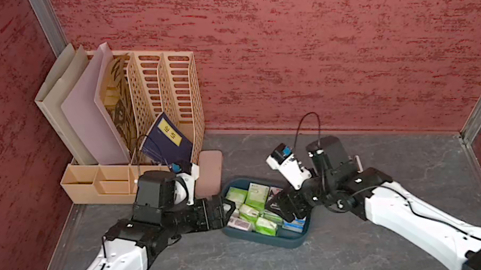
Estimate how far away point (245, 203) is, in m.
0.99
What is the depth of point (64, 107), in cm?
87.4
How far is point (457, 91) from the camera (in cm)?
114.9
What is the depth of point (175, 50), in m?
1.05
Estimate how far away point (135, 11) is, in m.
0.96
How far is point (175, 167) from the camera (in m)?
0.77
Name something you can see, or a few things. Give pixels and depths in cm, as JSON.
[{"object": "dark blue booklet", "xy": [167, 142], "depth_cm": 107.9}, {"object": "beige folder", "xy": [65, 70], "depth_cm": 93.7}, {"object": "gold patterned book", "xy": [114, 98], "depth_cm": 100.5}, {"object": "lilac folder", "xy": [81, 109], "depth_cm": 92.6}]
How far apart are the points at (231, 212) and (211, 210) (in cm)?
5.5
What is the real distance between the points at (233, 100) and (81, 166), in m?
0.47
